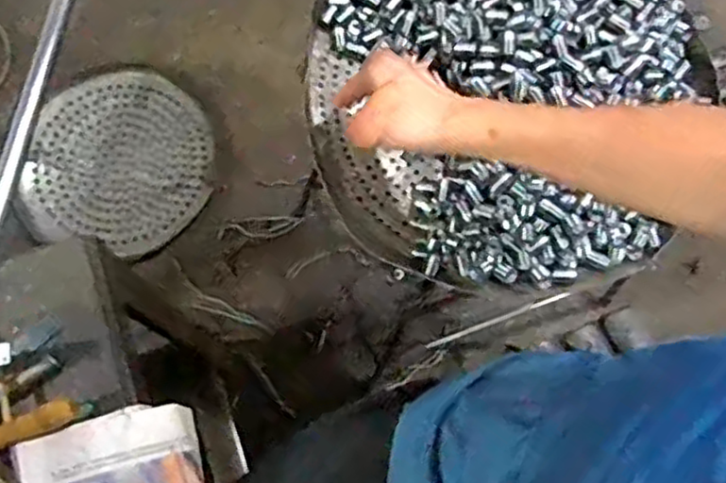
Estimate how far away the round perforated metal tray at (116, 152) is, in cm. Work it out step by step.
Edges: (23, 168), (216, 168)
Real span: about 37.9 cm
Span in pixels = 216 - 23 = 193 px
Focal length: about 710 px
Depth = focal length * real span / span in pixels = 710 * 37.9 / 193 = 139.4 cm
